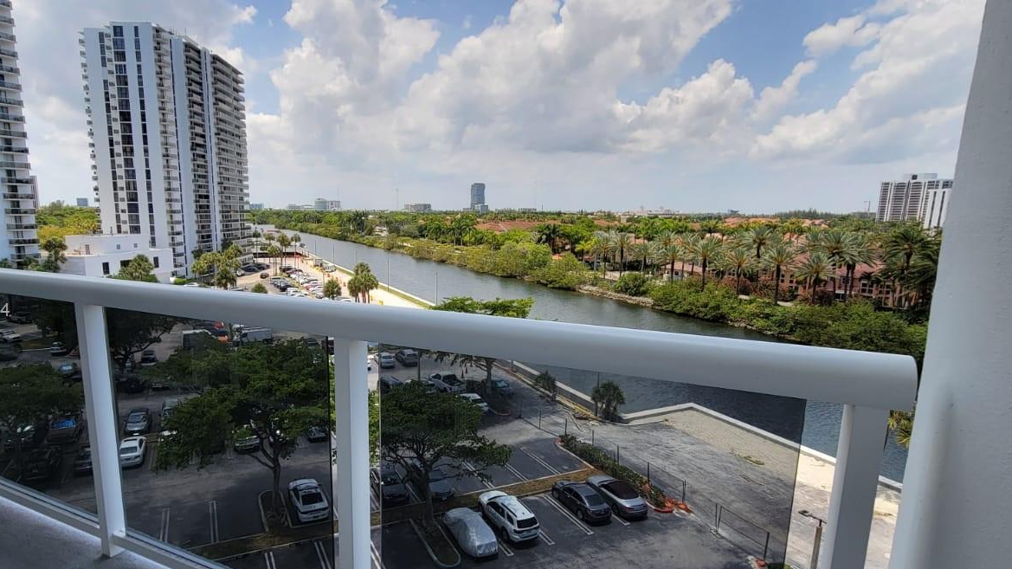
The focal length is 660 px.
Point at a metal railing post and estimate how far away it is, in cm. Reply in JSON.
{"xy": [100, 426], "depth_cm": 260.6}
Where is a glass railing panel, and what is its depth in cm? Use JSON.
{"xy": [228, 443], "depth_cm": 235.1}
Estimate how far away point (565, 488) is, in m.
1.767
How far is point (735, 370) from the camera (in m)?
1.431
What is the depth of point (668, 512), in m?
1.659
